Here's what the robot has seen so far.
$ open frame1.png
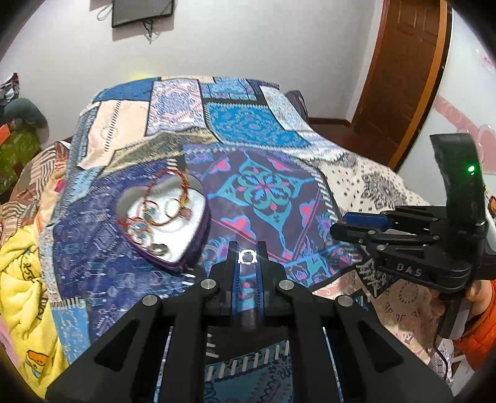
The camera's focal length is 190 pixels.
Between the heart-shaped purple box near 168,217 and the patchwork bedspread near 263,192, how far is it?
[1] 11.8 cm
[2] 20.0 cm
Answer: [1]
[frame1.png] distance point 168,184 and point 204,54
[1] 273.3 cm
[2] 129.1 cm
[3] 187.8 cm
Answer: [2]
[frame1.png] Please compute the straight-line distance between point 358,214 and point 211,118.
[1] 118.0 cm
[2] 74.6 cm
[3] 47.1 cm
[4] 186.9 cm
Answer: [3]
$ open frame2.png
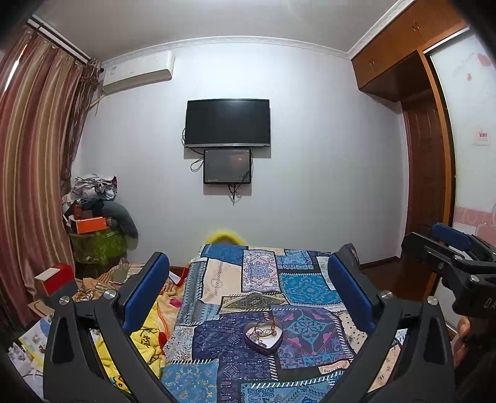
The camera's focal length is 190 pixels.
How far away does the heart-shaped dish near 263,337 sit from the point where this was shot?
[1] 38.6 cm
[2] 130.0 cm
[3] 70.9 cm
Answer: [1]
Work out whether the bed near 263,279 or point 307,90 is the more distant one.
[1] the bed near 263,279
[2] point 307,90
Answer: [2]
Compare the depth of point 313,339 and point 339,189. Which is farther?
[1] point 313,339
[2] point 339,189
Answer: [2]
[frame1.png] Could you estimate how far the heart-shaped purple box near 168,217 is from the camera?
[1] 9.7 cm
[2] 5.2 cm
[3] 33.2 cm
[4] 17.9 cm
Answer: [4]
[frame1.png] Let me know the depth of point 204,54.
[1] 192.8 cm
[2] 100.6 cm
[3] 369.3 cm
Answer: [2]
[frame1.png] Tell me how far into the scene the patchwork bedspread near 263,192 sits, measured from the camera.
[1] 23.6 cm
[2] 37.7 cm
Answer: [1]
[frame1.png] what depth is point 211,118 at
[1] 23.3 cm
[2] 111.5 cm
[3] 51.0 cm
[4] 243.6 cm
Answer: [3]
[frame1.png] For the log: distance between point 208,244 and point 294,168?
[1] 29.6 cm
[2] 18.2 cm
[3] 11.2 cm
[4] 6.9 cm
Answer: [2]
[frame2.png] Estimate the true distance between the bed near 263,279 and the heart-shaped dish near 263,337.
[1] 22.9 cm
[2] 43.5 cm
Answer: [2]
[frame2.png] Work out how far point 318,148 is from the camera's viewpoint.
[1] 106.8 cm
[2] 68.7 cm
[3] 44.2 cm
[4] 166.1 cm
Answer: [4]
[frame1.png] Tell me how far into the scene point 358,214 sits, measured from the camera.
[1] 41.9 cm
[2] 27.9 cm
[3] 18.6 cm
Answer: [3]
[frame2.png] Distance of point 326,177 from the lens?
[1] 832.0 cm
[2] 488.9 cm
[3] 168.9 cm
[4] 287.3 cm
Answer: [3]
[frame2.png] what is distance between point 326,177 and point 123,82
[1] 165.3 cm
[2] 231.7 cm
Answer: [2]
